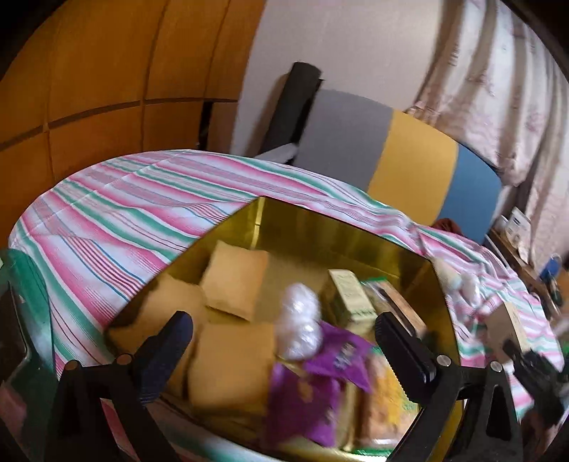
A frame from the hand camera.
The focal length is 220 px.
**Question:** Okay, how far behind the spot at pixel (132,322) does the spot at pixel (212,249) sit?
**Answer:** 10.5 cm

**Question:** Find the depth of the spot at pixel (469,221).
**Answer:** 80.3 cm

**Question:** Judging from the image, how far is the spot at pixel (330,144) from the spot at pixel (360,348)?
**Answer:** 94.1 cm

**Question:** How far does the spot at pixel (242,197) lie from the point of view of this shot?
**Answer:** 39.7 cm

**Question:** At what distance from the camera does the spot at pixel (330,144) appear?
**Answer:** 89.5 cm

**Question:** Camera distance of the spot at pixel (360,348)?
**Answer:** 15.1 cm

